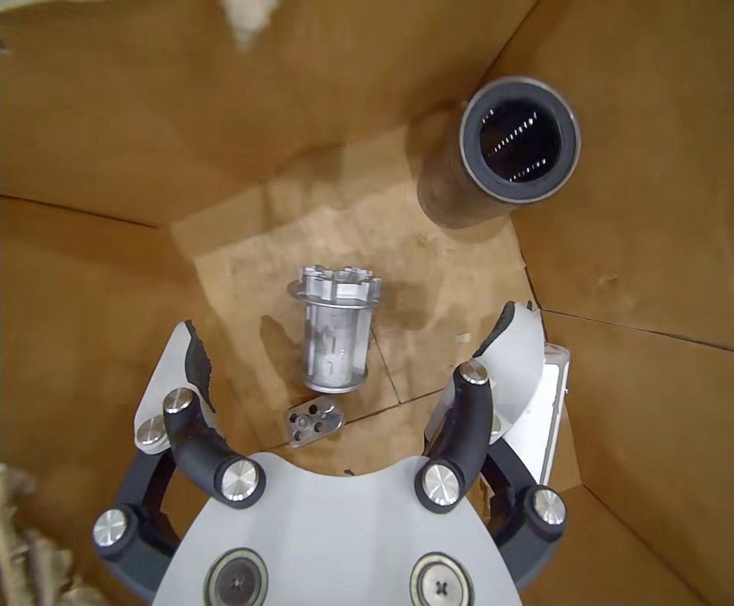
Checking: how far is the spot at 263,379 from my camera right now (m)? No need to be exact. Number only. 0.19
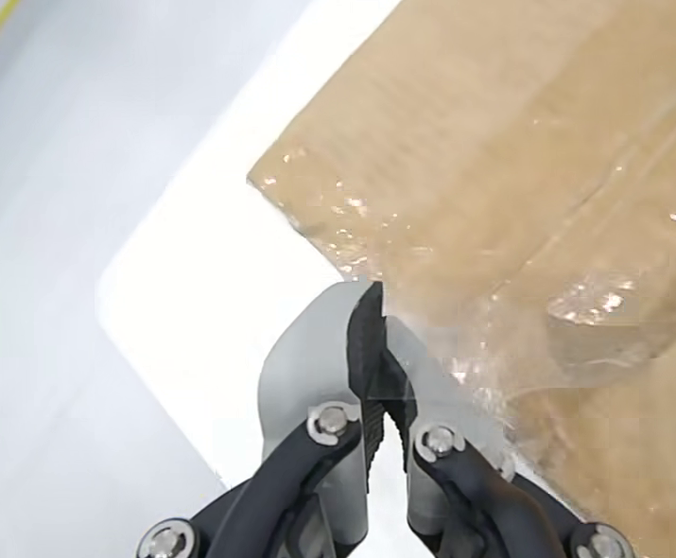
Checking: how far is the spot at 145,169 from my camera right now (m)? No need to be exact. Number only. 1.53
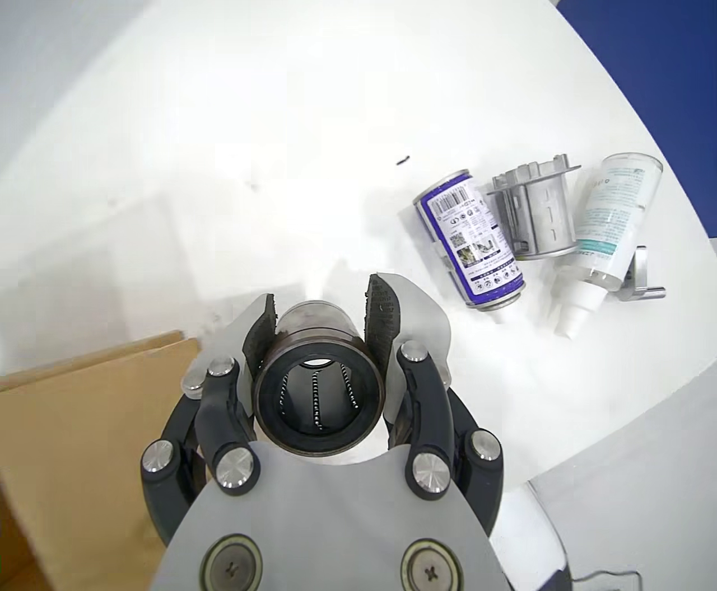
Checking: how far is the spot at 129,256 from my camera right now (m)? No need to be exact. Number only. 0.27
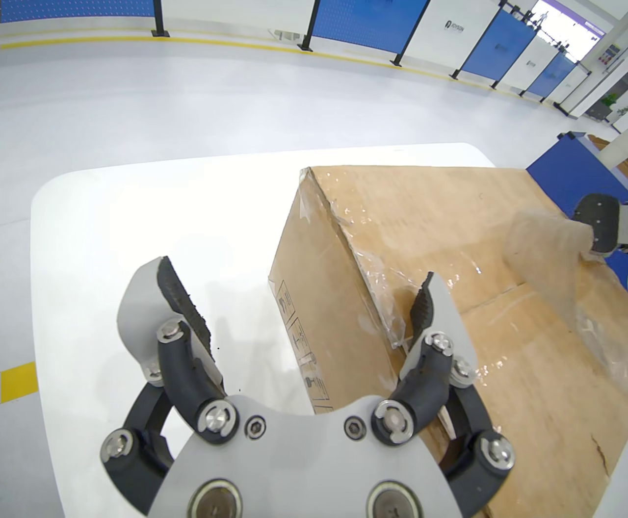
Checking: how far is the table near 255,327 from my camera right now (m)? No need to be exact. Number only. 0.25
